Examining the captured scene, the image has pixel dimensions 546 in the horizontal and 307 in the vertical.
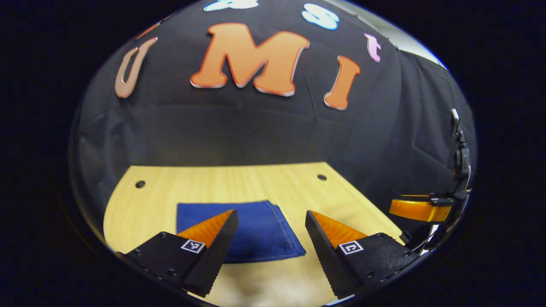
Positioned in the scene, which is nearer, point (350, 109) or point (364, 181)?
point (350, 109)

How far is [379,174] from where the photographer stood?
70.4cm

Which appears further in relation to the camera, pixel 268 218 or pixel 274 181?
pixel 274 181

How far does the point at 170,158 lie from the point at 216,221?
1.786ft

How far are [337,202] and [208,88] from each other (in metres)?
0.68

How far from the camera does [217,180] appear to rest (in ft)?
1.75

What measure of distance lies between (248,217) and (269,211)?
0.242 ft

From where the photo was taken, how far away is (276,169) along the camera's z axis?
0.68 metres

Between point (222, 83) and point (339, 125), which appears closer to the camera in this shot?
point (222, 83)

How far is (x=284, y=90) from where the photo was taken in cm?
43.1

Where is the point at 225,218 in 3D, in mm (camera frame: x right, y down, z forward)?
(-50, 76, 126)

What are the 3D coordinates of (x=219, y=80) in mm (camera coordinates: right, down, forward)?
(-169, -275, 355)

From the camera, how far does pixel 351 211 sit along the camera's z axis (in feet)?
1.43

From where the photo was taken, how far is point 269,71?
371mm

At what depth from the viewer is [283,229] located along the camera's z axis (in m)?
0.35

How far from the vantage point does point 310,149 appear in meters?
0.68

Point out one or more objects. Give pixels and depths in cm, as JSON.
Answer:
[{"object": "booth wall", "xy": [256, 127], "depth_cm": 51.8}, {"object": "folded jeans", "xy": [256, 230], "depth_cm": 33.6}, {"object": "table", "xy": [204, 183], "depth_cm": 49.5}]

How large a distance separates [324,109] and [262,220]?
54.6 cm
